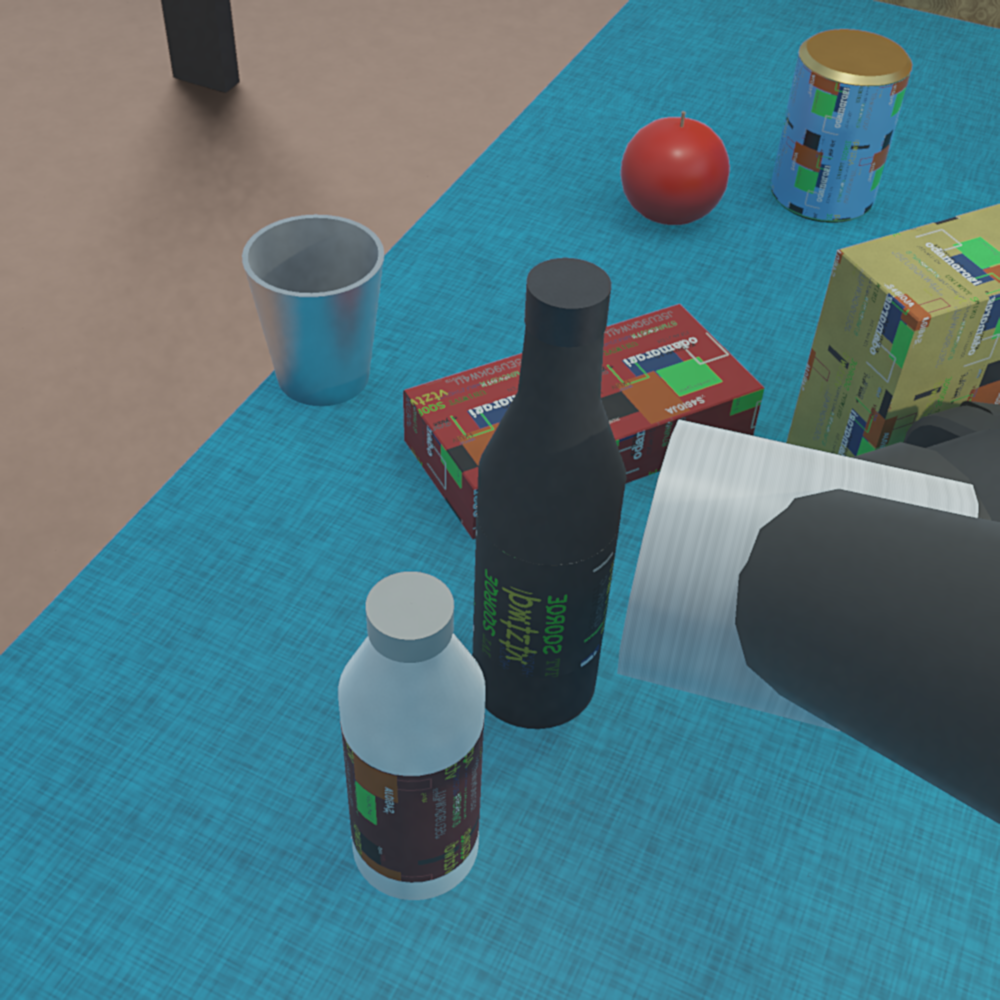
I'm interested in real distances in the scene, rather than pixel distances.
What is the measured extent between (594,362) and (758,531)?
0.276 feet

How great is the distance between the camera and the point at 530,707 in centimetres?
58.2

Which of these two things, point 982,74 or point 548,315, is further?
point 982,74

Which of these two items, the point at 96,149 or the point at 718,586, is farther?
the point at 96,149

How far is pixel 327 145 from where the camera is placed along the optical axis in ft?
8.787

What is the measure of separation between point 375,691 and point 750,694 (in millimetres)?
136

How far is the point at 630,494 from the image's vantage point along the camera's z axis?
2.310 ft

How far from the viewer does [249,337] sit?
7.304ft

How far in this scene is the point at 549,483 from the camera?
19.21 inches

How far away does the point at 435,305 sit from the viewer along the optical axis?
81.7cm

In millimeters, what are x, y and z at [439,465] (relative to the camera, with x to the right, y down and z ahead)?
(-32, -18, 685)

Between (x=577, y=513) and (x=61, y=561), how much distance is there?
1.515m

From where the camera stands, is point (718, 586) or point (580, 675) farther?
point (580, 675)

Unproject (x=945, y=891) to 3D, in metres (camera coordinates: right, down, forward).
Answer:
(0.189, 0.166, 0.544)

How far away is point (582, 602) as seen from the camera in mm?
535

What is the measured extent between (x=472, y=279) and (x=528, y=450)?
14.78 inches

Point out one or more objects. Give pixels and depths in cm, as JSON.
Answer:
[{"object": "bottle", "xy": [412, 741], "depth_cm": 45.2}]

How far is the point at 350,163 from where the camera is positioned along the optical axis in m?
2.632
